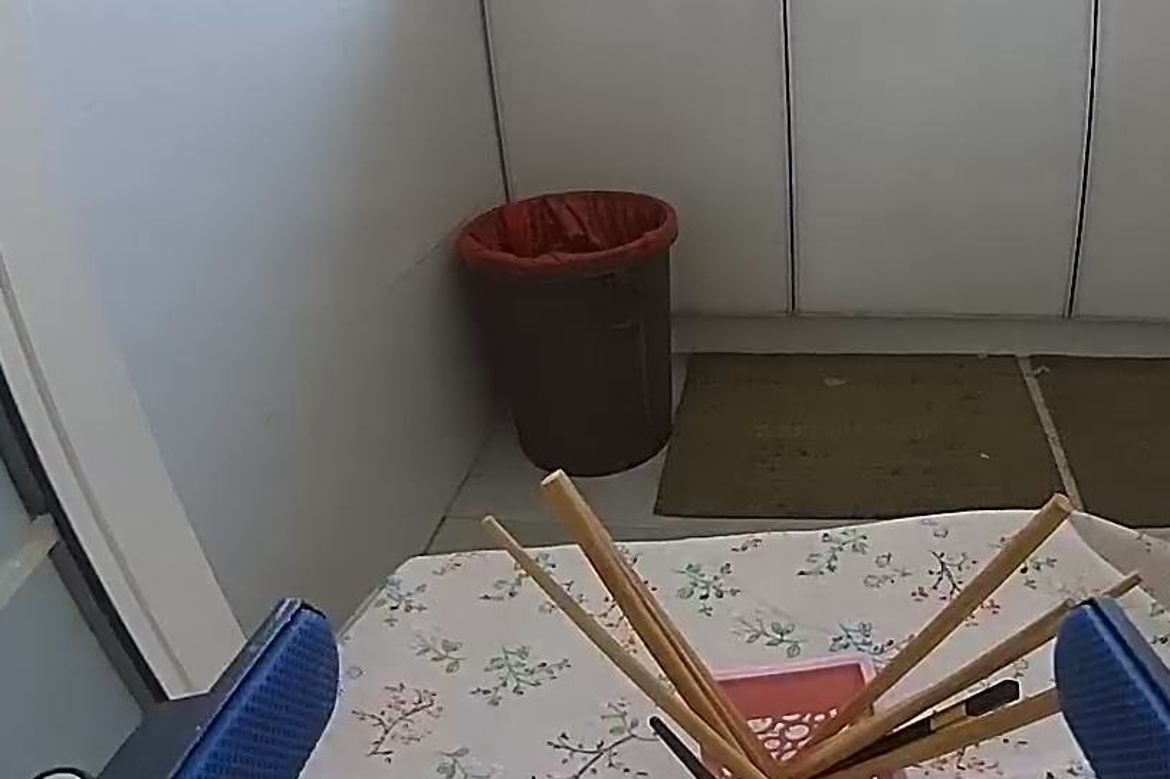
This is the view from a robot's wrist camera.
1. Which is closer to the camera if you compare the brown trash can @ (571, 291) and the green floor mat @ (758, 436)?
Should be the brown trash can.
